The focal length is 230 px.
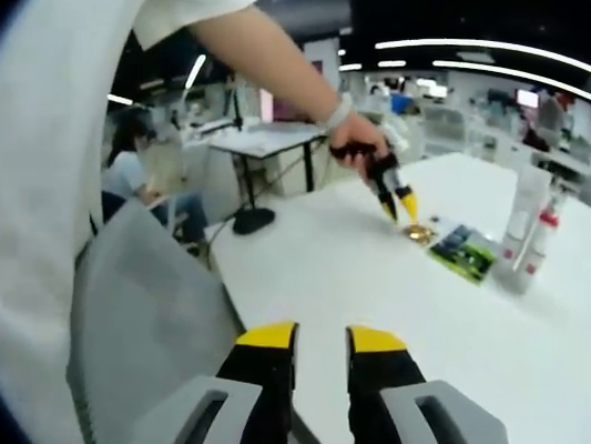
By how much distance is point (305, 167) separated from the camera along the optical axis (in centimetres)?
93.1

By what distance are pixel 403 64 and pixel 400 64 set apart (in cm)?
5.4

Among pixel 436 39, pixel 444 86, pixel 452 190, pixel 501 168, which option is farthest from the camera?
pixel 444 86

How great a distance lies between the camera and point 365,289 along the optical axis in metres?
0.316

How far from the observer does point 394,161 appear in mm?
371

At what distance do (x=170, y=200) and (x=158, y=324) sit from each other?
1215mm

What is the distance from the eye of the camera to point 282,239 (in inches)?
17.74

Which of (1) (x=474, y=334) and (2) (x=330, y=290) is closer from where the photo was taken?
(1) (x=474, y=334)

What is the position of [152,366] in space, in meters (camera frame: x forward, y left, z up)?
(0.153, 0.132, -0.129)

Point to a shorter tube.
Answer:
(542, 236)

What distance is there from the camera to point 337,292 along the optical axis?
0.318 meters

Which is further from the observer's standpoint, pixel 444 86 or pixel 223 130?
pixel 444 86

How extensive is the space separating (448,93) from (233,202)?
17.772 feet

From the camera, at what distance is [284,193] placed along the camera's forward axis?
216.7cm

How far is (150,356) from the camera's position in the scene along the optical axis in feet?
0.519

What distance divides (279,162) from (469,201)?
1.690 m

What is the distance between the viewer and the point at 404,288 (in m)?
0.303

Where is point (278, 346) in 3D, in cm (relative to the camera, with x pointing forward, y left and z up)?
(8.4, 0.7, -5.0)

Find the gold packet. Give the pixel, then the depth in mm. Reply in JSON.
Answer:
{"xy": [418, 234], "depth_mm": 407}
